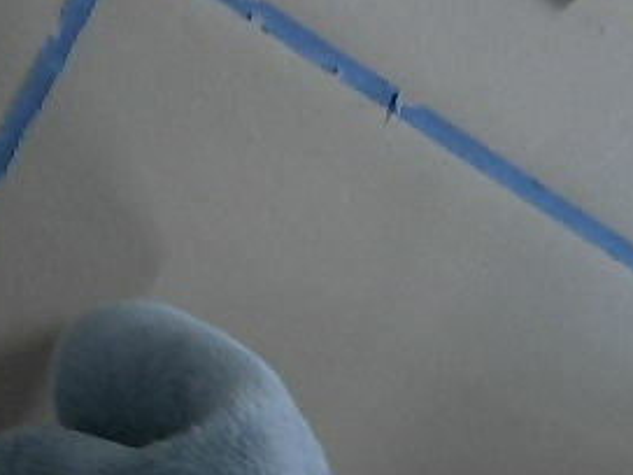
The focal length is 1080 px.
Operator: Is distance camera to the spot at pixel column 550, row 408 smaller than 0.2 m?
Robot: no
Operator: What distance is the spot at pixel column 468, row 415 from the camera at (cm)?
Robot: Measured from the camera, the spot at pixel column 468, row 415 is 46.0 cm away.
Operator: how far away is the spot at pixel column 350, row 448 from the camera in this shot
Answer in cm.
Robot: Along the camera's viewing axis, the spot at pixel column 350, row 448 is 43.5 cm out.
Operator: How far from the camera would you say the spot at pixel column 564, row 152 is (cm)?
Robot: The distance between the lens and the spot at pixel column 564, row 152 is 47.1 cm.
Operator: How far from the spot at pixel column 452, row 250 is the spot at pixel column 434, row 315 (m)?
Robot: The spot at pixel column 434, row 315 and the spot at pixel column 452, row 250 are 0.028 m apart.
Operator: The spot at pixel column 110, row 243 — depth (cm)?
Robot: Measured from the camera, the spot at pixel column 110, row 243 is 38.1 cm away.
